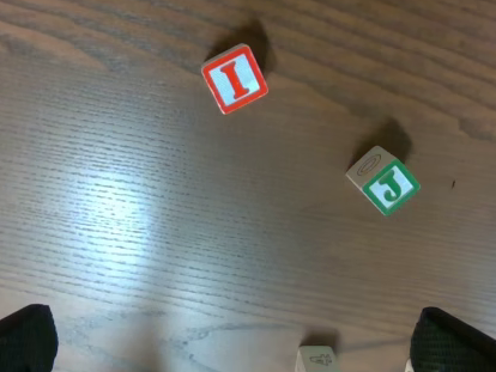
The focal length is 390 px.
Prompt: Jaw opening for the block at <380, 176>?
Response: 4.0 centimetres.

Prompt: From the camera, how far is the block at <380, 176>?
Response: 24.8 centimetres.

